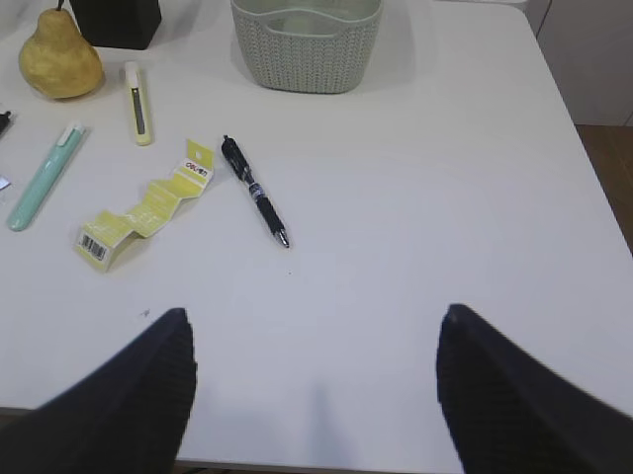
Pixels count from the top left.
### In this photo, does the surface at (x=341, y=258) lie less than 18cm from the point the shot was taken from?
No.

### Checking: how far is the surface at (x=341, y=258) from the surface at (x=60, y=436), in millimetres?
335mm.

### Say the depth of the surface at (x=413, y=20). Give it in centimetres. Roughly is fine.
63cm.

